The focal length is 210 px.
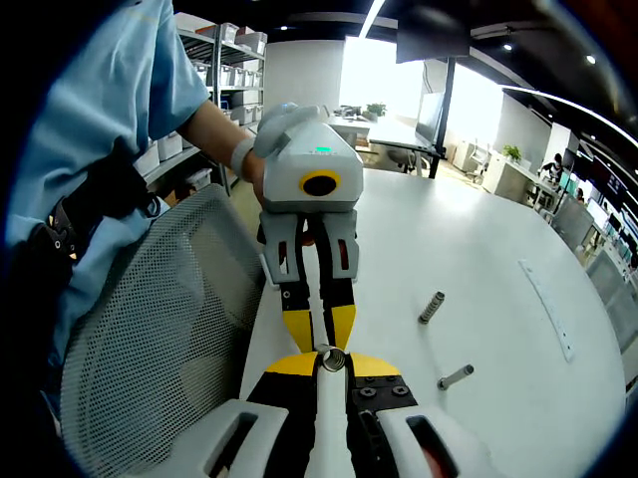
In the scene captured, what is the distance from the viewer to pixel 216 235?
0.269m

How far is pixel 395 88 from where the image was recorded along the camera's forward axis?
310.4 cm

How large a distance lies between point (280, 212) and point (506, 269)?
48.2 centimetres

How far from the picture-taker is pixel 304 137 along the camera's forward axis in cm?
11.9

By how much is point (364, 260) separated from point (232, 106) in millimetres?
3743

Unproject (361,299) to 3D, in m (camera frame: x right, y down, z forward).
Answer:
(0.047, 0.064, 0.291)

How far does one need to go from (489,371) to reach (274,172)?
342mm

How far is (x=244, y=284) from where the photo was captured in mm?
308

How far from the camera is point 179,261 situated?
21.3 cm

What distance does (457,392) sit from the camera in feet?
0.597

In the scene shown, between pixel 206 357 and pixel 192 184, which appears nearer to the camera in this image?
pixel 206 357

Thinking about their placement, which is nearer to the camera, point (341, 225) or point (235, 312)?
point (341, 225)

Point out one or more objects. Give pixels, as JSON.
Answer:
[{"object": "mesh chair", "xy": [160, 330]}]

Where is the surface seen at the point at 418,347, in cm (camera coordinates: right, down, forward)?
(11.5, 11.9, 23.5)

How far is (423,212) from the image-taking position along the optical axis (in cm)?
49.4

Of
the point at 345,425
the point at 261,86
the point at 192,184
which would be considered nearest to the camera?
the point at 345,425

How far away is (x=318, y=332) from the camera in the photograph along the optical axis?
25.1cm

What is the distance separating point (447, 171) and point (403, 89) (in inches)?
75.26
